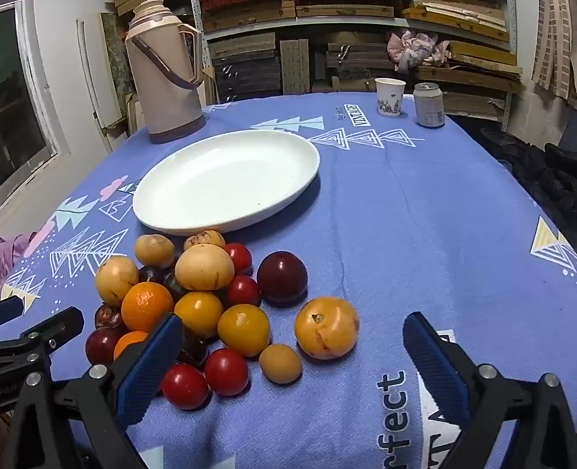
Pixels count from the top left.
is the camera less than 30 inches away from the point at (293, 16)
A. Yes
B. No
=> B
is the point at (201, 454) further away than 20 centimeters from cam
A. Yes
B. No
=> B
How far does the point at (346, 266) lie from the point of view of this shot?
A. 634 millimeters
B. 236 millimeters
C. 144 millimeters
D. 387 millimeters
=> B
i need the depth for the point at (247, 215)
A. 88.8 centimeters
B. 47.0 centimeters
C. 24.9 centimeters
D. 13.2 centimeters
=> C
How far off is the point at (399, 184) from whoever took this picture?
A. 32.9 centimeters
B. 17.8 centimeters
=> A
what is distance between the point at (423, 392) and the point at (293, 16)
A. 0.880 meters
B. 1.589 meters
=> B
